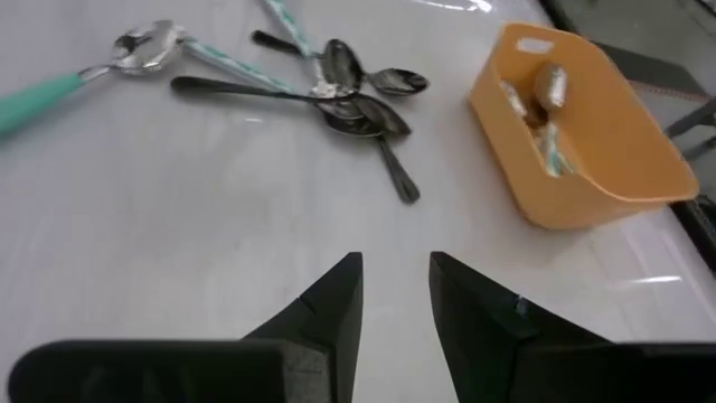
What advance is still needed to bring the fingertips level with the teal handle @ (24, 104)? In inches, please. 4.8
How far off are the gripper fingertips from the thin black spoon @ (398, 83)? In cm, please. 27.3
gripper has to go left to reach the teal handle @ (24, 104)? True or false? True
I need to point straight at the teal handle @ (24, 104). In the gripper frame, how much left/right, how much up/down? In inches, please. left: 8.3; up: 1.4
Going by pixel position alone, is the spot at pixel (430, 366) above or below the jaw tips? Below
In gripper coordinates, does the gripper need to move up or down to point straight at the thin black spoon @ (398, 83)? up
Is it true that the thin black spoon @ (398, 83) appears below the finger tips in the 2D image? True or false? False
